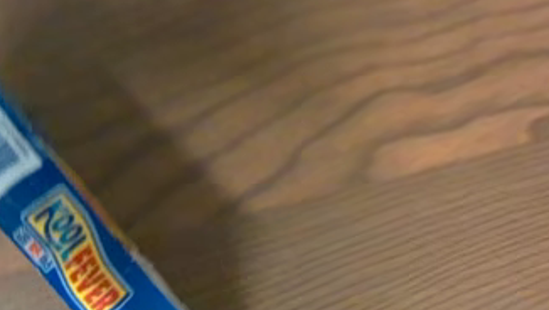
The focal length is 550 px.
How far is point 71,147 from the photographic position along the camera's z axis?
9.22 inches

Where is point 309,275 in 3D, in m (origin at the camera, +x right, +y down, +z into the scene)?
(0.015, 0.057, 0.262)

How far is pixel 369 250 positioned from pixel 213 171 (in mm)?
86

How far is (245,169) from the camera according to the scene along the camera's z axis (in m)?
0.26

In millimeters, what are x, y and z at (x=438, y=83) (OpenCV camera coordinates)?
(85, -38, 306)

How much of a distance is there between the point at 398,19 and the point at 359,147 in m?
0.08

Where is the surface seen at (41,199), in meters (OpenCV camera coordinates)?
(-0.063, 0.012, 0.140)

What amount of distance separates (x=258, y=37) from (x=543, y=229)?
0.18 metres

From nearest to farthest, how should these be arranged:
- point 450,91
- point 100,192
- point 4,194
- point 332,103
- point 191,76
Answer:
1. point 4,194
2. point 100,192
3. point 191,76
4. point 332,103
5. point 450,91

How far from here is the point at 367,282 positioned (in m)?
0.27

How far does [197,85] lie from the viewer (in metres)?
0.26

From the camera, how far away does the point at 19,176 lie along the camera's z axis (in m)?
0.14

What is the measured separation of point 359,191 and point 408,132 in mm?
43

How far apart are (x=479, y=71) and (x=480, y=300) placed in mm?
121

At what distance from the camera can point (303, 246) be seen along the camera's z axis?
0.26m

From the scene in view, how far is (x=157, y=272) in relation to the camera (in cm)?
23.7

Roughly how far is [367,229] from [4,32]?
19.5 cm

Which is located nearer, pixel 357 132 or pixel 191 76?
pixel 191 76

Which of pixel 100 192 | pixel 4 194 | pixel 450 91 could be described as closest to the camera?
pixel 4 194

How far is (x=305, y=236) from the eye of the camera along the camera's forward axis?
265mm

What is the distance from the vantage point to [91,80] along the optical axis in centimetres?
24.3

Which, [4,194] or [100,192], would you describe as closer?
[4,194]

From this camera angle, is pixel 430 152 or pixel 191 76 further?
pixel 430 152
